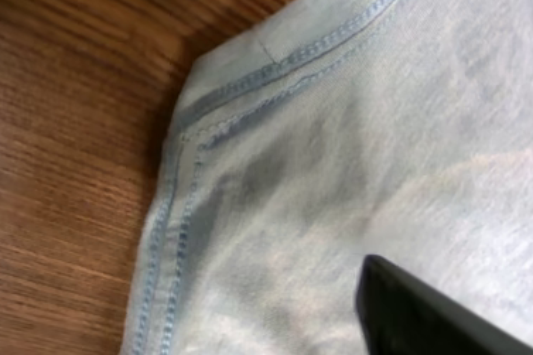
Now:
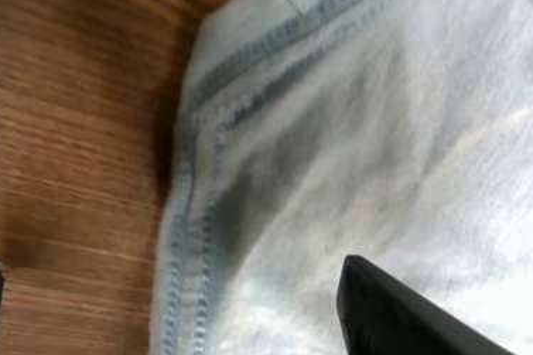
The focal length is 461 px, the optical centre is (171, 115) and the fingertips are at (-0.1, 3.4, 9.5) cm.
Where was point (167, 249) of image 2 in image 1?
[146, 251]
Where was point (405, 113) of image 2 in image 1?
[357, 155]
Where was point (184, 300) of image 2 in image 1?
[157, 297]
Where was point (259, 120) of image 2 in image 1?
[233, 146]
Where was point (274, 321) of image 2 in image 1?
[237, 331]
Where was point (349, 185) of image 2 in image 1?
[308, 213]
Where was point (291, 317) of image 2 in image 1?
[252, 329]
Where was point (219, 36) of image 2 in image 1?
[208, 72]
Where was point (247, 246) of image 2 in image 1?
[216, 253]
